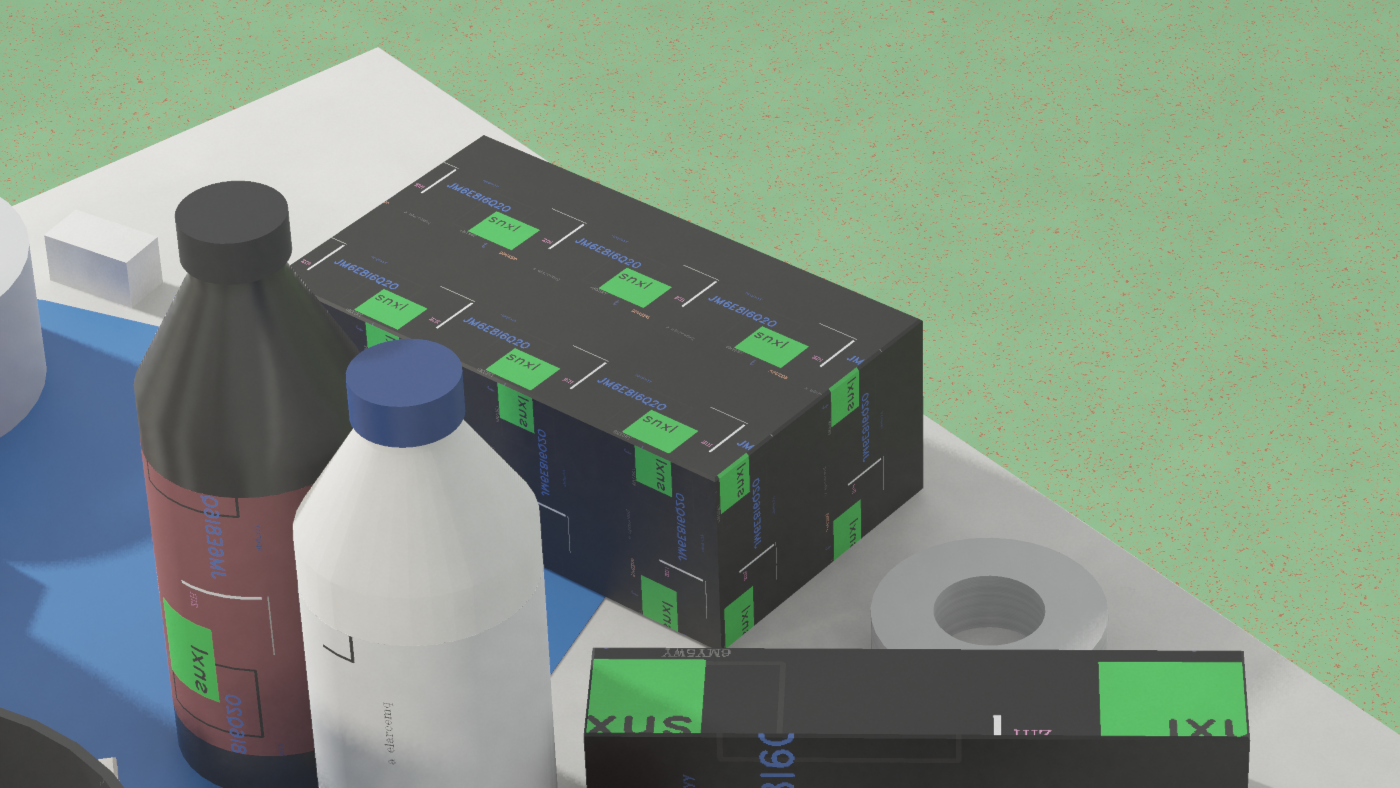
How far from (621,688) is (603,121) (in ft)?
6.549

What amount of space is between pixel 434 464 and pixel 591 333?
183 mm

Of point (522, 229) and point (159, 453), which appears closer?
point (159, 453)

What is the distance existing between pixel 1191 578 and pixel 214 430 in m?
1.641

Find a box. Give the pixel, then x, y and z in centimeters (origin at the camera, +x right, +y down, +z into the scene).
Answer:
[644, 381], at (-1.6, -0.4, 137.7)

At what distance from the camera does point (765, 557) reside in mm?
1375

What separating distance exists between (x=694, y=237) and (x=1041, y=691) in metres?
0.218

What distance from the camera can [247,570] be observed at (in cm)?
128.3

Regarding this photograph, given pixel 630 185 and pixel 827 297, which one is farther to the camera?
pixel 630 185

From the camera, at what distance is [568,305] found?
141.0cm

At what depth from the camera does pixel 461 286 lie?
1.420 metres

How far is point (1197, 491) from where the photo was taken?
9.550ft

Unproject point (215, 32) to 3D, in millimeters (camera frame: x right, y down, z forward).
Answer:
(-345, -257, 3382)

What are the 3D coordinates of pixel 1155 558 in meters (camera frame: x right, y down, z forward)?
(0.274, 0.099, 2.859)

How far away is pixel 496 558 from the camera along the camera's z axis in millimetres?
1230

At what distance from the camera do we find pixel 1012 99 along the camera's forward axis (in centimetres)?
327.8

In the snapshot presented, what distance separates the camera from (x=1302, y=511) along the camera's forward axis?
2891 mm

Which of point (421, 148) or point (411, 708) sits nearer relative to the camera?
point (411, 708)
